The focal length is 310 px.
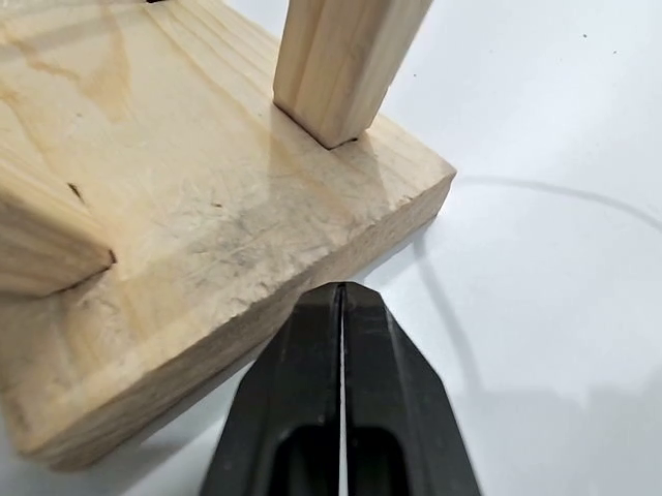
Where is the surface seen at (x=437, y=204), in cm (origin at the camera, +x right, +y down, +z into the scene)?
(4.2, -2.8, 13.2)

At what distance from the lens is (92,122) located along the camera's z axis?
0.387ft

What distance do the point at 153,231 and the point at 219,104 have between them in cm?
6.7

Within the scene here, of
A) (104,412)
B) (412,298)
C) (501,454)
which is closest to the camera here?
(104,412)

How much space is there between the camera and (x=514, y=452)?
0.095 metres

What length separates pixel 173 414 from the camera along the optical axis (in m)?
0.093

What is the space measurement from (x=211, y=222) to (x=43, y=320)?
4.9 cm

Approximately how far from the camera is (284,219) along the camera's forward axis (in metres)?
0.102

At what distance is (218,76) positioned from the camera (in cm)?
14.0

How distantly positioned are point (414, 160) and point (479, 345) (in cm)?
7.5

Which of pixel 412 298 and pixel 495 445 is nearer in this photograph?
pixel 495 445

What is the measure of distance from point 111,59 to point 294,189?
114 mm

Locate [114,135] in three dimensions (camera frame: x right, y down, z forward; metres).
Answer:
(-0.082, -0.049, 0.115)

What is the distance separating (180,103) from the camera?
0.128 metres

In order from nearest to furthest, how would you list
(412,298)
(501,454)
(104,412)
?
(104,412)
(501,454)
(412,298)

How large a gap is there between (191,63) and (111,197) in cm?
8.4

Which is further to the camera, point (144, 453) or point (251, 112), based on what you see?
point (251, 112)

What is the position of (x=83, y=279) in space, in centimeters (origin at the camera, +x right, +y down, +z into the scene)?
(-6.9, 0.3, 8.5)

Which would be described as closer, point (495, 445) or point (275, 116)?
point (495, 445)

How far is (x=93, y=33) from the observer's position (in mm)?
150

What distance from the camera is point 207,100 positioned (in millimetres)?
130

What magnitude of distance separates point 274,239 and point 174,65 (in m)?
0.108

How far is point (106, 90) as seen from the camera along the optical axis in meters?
0.129
